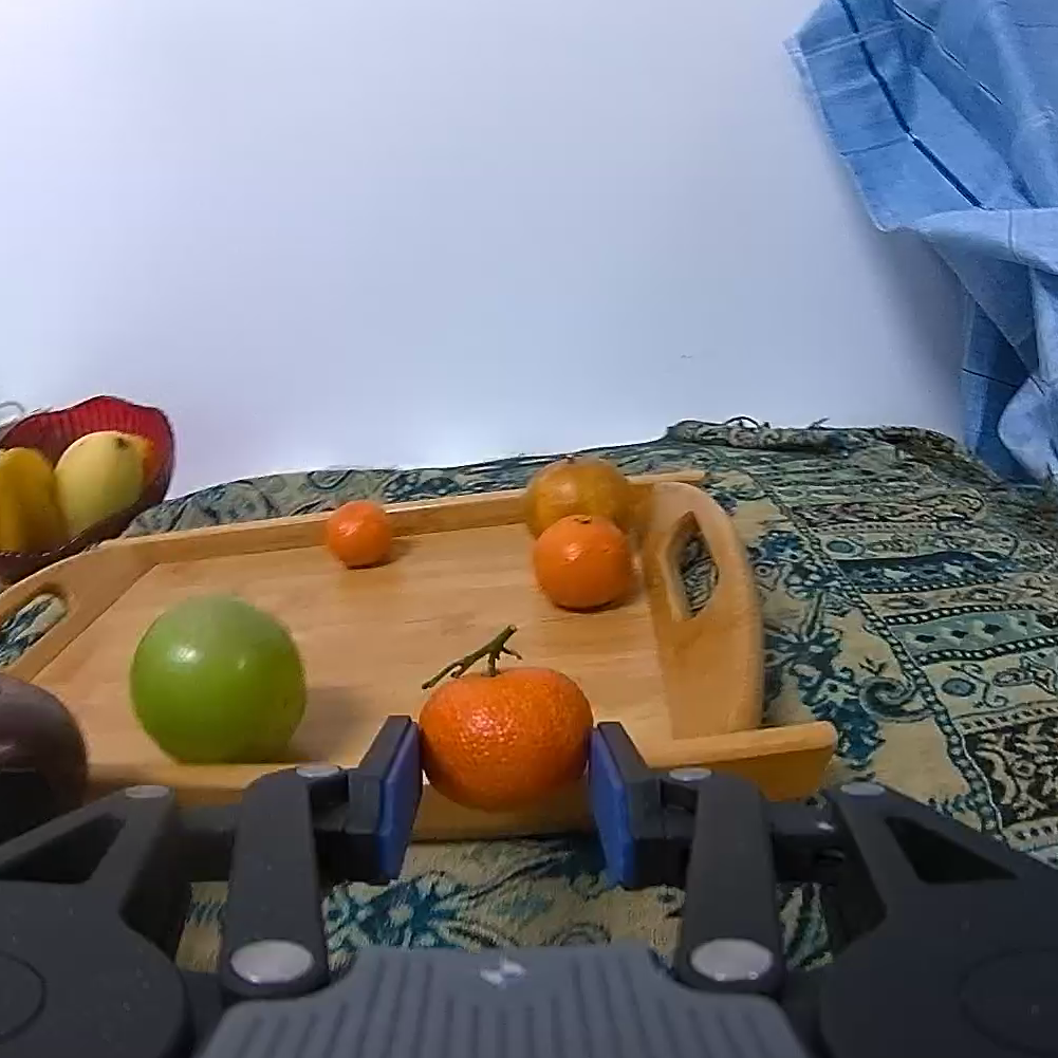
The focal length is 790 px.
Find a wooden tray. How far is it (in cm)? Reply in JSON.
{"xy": [659, 666], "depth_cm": 28.0}
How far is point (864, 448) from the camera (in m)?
0.539
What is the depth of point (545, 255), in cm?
71.0
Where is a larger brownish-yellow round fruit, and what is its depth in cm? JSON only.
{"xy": [588, 485], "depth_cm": 36.1}
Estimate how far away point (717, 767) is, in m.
0.200
